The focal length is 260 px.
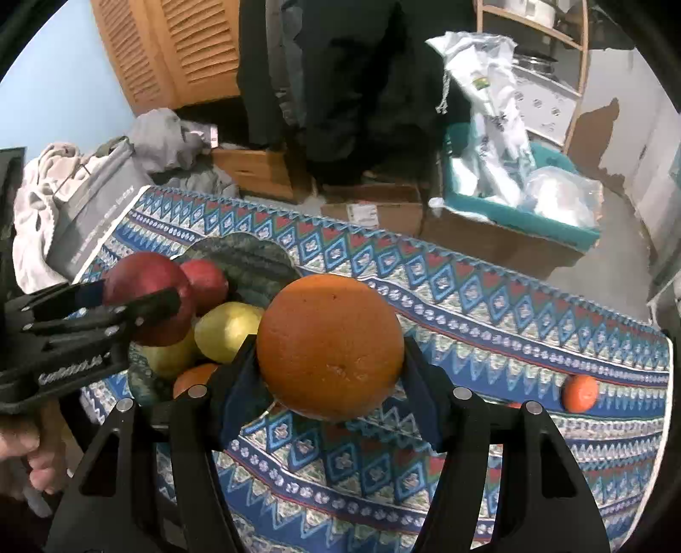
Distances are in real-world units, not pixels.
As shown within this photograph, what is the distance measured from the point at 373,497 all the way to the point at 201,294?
27.3 centimetres

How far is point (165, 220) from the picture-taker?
1.384 feet

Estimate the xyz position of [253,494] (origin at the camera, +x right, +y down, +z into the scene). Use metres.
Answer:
(-0.073, 0.209, 0.177)

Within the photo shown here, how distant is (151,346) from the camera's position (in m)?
0.155

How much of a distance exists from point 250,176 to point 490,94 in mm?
793

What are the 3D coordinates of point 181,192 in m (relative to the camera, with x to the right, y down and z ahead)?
(-0.290, -0.162, 0.438)

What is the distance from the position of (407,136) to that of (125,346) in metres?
0.598

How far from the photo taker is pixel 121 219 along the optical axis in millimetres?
437

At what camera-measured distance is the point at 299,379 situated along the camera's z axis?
8.7 centimetres

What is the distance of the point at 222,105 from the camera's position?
78.2 centimetres

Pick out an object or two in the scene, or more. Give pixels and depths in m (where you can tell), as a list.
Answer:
- mandarin [580,393]
- patterned bench [490,314]: 0.252 m

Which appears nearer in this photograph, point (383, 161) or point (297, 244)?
point (297, 244)

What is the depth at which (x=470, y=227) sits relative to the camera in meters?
0.427

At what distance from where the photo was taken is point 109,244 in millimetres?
401

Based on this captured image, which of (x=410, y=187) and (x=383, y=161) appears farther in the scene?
(x=383, y=161)

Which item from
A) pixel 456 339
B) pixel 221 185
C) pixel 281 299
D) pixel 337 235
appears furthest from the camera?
pixel 221 185

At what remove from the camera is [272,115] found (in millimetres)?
520

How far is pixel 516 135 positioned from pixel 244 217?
1.873 ft
